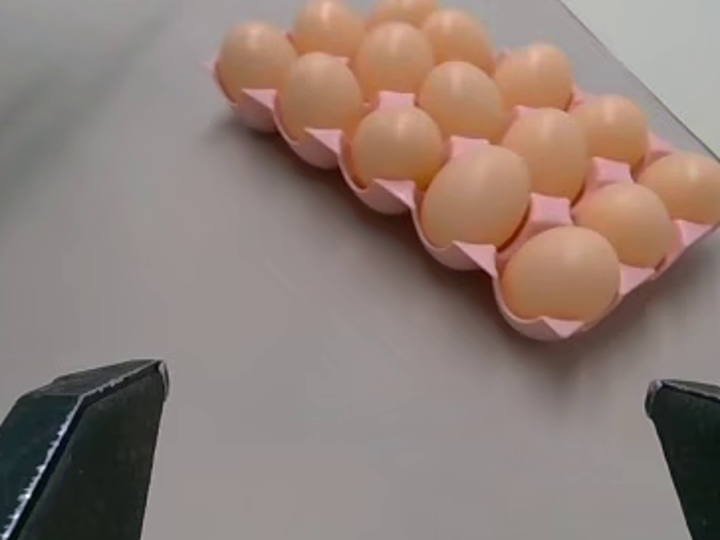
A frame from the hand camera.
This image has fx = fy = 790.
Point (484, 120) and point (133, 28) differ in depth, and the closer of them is point (484, 120).
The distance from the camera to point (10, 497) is 61 mm.
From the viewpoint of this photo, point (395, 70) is 374 mm away.
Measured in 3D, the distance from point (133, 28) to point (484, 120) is 228 mm.
